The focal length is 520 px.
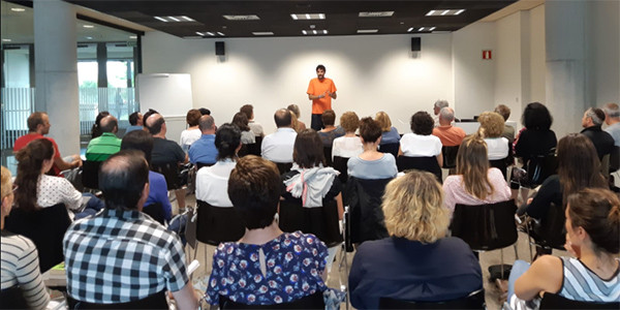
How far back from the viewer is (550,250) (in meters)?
4.08

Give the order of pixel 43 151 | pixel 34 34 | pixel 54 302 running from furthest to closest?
pixel 34 34 → pixel 43 151 → pixel 54 302

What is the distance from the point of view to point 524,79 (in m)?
11.9

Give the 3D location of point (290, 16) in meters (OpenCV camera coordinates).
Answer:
(-0.37, -2.70, 10.16)

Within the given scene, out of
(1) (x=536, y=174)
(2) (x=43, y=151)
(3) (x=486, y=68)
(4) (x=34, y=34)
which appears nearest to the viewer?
(2) (x=43, y=151)

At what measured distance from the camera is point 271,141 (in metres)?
6.17

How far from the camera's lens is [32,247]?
6.82 feet

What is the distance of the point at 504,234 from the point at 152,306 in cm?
272

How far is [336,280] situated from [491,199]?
1.51 m

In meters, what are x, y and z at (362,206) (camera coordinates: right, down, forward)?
(0.40, 0.39, 3.97)

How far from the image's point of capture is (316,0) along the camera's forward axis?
849 cm

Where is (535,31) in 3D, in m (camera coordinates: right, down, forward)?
(4.90, -2.68, 11.35)

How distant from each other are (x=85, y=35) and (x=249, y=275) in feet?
38.3

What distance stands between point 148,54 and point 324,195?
1183cm

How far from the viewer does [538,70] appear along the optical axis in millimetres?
11336

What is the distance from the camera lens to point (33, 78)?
9070 mm

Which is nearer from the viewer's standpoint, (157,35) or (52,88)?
(52,88)

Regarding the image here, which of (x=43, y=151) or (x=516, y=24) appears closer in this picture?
(x=43, y=151)

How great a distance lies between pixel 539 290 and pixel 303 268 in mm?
908

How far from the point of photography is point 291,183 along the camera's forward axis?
3764mm

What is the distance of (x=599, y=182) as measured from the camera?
3.35 meters

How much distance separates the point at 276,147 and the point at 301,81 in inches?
339

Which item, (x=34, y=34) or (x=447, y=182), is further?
(x=34, y=34)
